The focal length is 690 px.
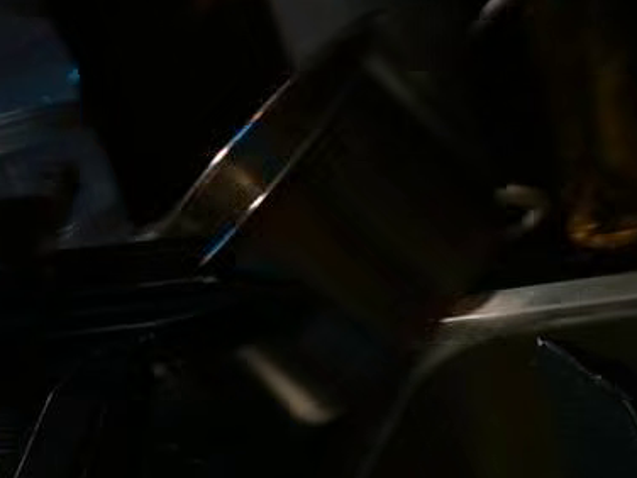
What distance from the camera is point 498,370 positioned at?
43.4 centimetres

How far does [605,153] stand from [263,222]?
13.97 inches

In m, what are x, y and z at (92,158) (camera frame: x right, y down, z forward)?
(-0.218, -0.078, 0.653)

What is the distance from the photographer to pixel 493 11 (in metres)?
0.45

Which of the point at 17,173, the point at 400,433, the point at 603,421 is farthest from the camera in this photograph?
the point at 17,173

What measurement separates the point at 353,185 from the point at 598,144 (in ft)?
1.08

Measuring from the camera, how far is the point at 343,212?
0.563ft

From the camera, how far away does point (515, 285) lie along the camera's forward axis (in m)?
0.48

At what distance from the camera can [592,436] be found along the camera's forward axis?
92mm

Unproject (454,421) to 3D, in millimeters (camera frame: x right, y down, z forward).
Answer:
(85, 114, 437)

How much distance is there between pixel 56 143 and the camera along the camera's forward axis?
60.7 cm

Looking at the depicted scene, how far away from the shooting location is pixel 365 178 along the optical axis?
17.5 centimetres

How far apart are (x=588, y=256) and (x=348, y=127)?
1.158 feet

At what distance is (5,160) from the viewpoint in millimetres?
575

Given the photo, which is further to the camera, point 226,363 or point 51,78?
point 51,78

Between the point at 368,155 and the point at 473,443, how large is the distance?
0.32 metres

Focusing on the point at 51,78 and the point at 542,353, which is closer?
the point at 542,353

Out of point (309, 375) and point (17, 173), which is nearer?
point (309, 375)

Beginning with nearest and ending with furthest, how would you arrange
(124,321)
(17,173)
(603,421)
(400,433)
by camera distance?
(603,421) < (124,321) < (400,433) < (17,173)

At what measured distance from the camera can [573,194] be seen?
465mm

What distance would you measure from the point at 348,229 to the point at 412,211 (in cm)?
2.0

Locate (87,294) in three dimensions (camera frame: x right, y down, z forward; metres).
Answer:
(-0.053, 0.012, 0.155)

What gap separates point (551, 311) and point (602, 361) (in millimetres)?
337
